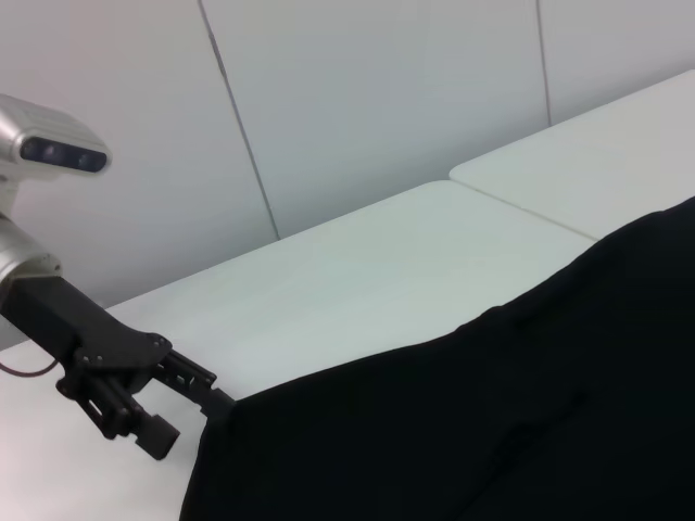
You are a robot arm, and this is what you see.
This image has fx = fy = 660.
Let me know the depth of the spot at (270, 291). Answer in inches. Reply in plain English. The estimated depth of the spot at (270, 291) from the camera is 25.5 inches.
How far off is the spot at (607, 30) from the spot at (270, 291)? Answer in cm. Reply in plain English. Measured in 3D, the distance from the spot at (270, 291) to the spot at (607, 30) is 57.1 centimetres.
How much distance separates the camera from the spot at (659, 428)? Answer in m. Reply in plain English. The depth of the spot at (659, 428) is 0.366 metres.
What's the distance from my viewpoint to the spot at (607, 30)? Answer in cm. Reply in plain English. The estimated depth of the spot at (607, 30) from the camera is 86.6 centimetres.
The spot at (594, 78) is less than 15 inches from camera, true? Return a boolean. false
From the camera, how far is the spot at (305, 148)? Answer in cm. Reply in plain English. The distance from the camera to the spot at (305, 148) is 78.0 centimetres.
